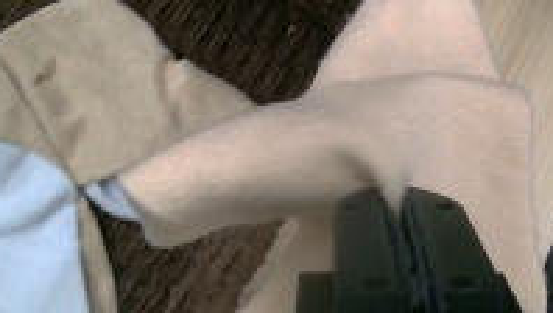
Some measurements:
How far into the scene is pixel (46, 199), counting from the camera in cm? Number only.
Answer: 27
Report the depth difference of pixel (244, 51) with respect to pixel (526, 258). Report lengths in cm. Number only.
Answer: 19
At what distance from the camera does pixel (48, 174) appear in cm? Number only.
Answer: 27
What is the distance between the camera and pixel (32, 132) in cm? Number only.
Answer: 27
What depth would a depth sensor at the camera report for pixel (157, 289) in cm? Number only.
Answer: 29
